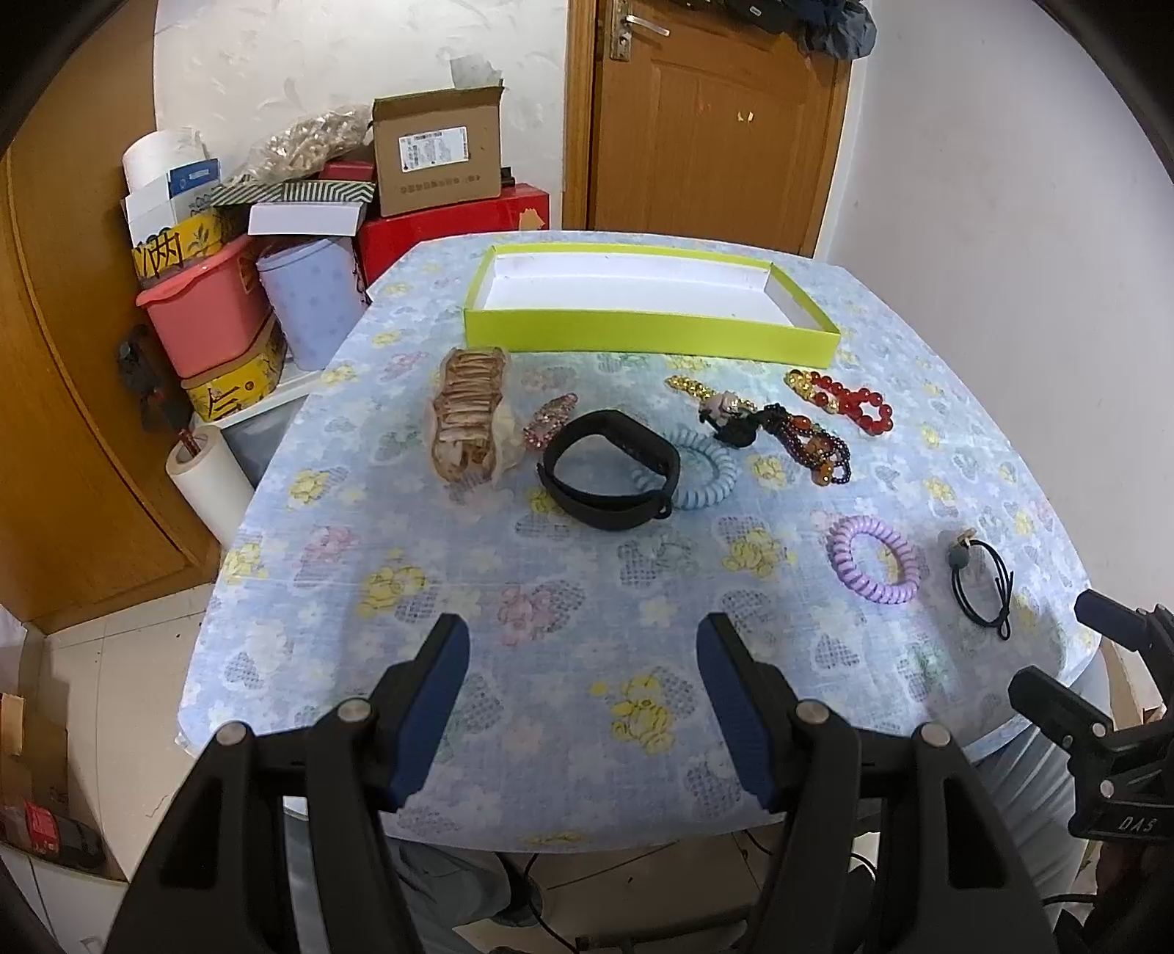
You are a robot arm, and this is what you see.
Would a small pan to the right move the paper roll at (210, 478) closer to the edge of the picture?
yes
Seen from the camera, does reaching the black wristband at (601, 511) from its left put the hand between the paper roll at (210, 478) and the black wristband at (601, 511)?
yes
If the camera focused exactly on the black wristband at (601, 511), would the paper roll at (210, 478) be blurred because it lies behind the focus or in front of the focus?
behind the focus
